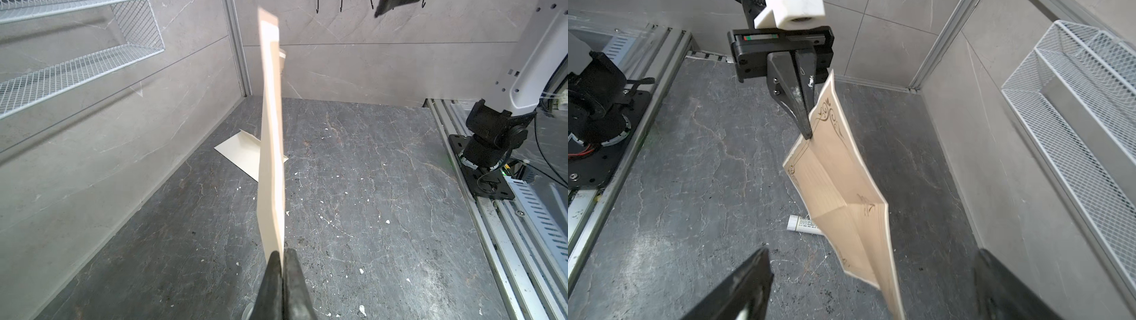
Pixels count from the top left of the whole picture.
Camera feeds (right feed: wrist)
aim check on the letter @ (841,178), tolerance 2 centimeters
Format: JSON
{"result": false}
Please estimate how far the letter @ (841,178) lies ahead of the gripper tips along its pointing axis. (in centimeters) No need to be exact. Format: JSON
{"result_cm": 9}
